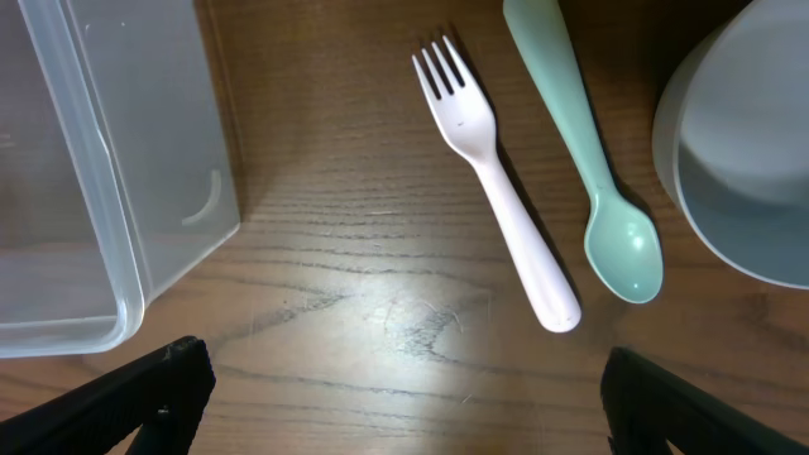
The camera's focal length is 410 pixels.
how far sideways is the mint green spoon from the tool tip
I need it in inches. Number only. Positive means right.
+4.2
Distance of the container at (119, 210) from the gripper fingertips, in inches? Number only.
4.2
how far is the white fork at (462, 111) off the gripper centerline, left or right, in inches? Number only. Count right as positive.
+1.1
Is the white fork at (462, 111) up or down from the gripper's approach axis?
up
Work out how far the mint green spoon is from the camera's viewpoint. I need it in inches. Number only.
7.8
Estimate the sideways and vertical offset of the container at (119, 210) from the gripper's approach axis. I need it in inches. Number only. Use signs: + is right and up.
[-3.6, +0.8]
